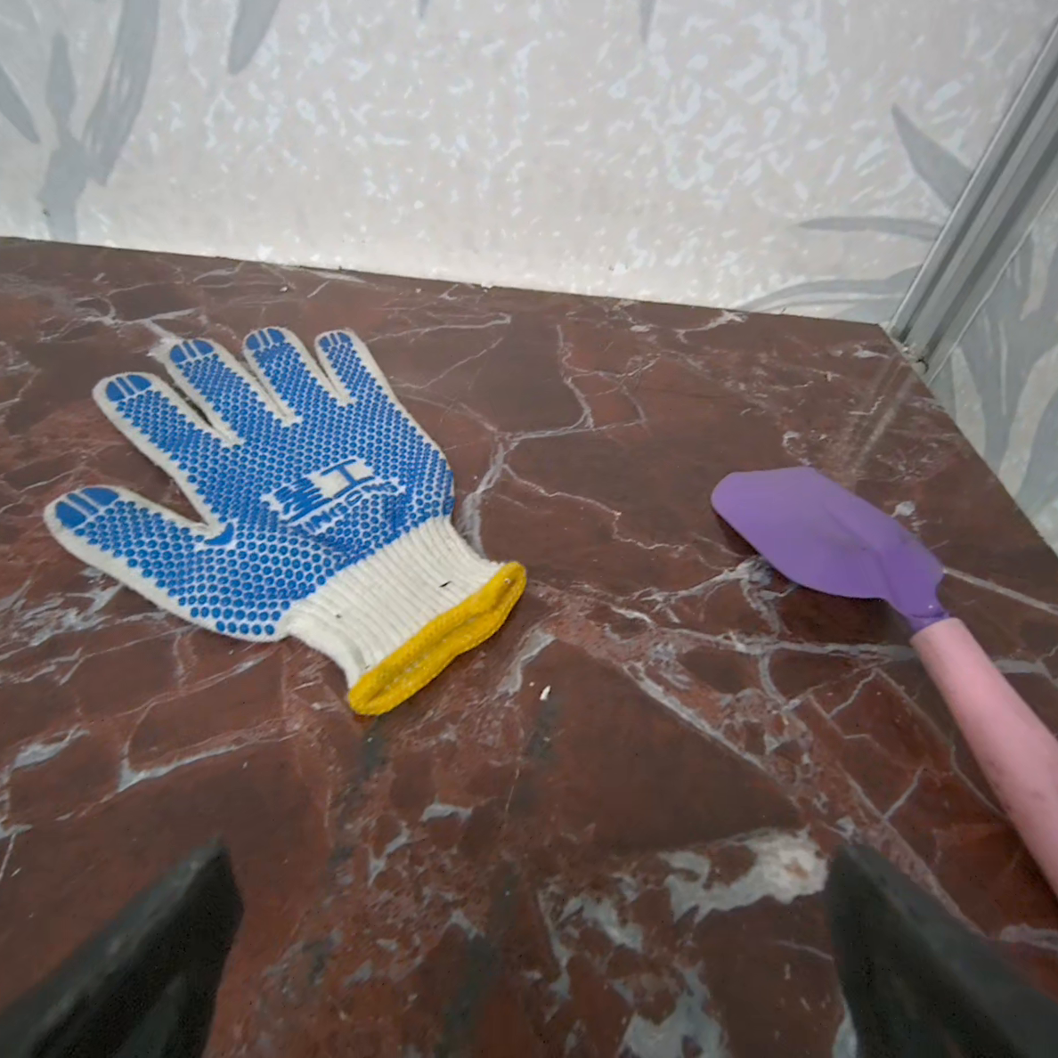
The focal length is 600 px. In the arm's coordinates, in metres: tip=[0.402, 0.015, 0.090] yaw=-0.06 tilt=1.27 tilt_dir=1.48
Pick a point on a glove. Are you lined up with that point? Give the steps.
Glove: pixel (284, 508)
Where the gripper would land, going straight down: (488, 987)
Gap right in the picture ≈ -0.089 m
Gap up in the picture ≈ 0.147 m
Picture right, in the arm's axes = (cos(yaw), sin(yaw)) = (cos(-0.06), sin(-0.06)) = (0.998, -0.060)
Picture up, in the arm's axes = (-sin(yaw), cos(yaw)) = (0.060, 0.998)
Move = gap right × picture right + gap up × picture up = -0.089 × (0.998, -0.060) + 0.147 × (0.060, 0.998) = (-0.080, 0.152) m
Goal = tip + move = (0.402, 0.015) + (-0.080, 0.152) = (0.322, 0.167) m
Length of the move = √((-0.080)² + 0.152²) = 0.172 m
Lined up (within 0.02 m)? 0.172 ≥ 0.02, so no
